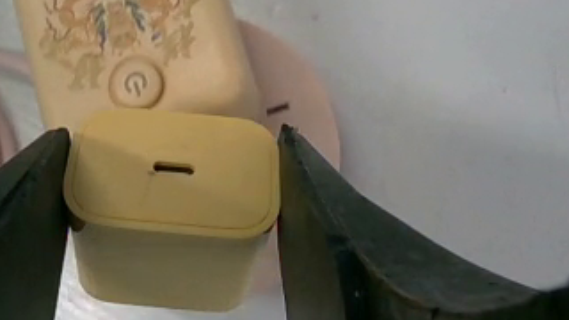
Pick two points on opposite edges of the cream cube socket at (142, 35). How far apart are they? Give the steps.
Physical size ≈ 5.5 cm
Edge pixels: (31, 63), (231, 13)
Size in pixels = √((231 − 31)² + (63 − 13)²) = 206 px
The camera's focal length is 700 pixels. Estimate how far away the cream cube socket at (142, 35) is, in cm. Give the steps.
Depth = focal length × physical size ÷ size in pixels = 700 × 5.5 ÷ 206 = 18.7 cm
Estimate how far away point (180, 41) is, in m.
0.182
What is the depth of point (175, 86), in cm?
18.0
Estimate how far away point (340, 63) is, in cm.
26.3
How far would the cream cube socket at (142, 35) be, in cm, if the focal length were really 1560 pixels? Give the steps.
Depth = focal length × physical size ÷ size in pixels = 1560 × 5.5 ÷ 206 = 41.7 cm
